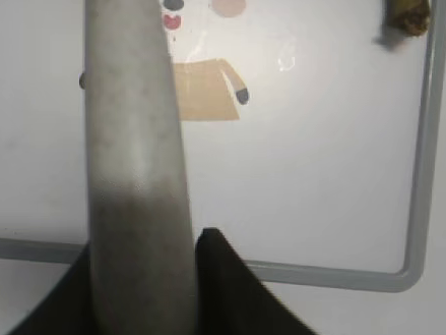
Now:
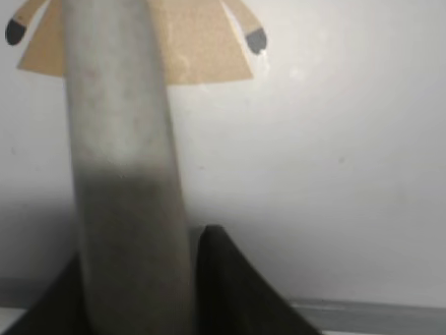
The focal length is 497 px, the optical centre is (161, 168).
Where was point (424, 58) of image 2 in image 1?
[345, 114]
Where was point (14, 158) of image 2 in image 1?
[75, 164]
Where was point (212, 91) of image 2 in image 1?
[212, 126]
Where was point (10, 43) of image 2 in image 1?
[82, 87]
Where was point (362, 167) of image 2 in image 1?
[305, 181]
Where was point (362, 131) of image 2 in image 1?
[306, 158]
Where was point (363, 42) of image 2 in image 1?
[308, 101]
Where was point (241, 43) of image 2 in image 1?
[232, 96]
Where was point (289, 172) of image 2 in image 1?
[259, 182]
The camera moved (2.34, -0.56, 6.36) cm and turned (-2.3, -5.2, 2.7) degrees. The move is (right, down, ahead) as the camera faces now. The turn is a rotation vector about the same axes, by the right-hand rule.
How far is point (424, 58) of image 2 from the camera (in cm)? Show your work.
Same point in image 1: (345, 114)
Lens distortion: small
Corrected for the turn = (345, 114) rotated by (2.3, 5.2, -2.7) degrees = (396, 81)
Disparity in x = 396 - 424 = -28 px
Pixels from centre = 396 - 161 = 235 px
Depth = (focal length × move right - pixels from centre × move ahead) / disparity = (497 × 2.34 - 235 × 6.36) / (-28) = (1162.98 - 1494.6) / (-28) = -331.62 / (-28) = 11.8 cm
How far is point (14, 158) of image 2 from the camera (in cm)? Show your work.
Same point in image 1: (75, 164)
Lens distortion: small
Corrected for the turn = (75, 164) rotated by (2.3, 5.2, -2.7) degrees = (120, 147)
Disparity in x = 120 - 14 = 106 px
Pixels from centre = 120 - 161 = -41 px
Depth = (focal length × move right - pixels from centre × move ahead) / disparity = (497 × 2.34 - (-41) × 6.36) / 106 = (1162.98 - (-260.76)) / 106 = 1423.74 / 106 = 13.4 cm
